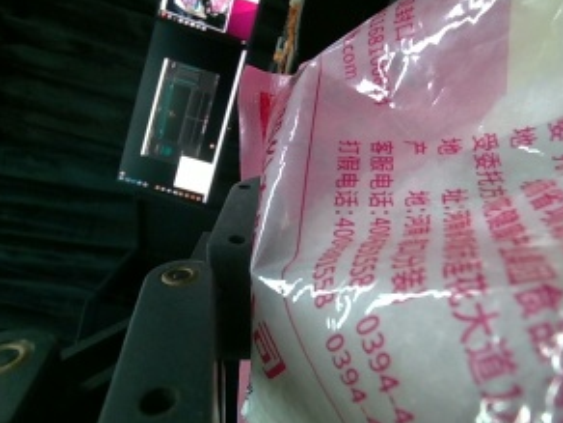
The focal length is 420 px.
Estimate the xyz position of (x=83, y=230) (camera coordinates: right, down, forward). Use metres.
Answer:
(-0.894, 0.088, 1.957)

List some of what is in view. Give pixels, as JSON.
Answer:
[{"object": "bag", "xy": [498, 230]}]

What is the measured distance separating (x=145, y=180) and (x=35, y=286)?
949mm

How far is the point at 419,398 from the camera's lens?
0.06m

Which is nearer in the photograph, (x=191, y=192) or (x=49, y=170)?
(x=191, y=192)

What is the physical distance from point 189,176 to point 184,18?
1.727 feet

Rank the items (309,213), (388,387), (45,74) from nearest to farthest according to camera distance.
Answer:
1. (388,387)
2. (309,213)
3. (45,74)

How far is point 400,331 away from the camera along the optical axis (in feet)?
0.22

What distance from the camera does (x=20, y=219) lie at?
196.8cm

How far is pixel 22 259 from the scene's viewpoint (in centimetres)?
201.0

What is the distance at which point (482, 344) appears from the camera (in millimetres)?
60

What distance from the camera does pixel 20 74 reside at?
5.928 ft

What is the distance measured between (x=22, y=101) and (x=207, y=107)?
3.056 ft

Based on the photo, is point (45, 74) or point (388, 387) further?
point (45, 74)

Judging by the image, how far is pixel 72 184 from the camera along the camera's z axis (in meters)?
1.91

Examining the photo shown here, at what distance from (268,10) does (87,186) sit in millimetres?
1119

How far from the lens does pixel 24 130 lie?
1.87 m

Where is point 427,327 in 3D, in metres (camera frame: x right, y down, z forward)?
(0.023, 0.018, 0.065)
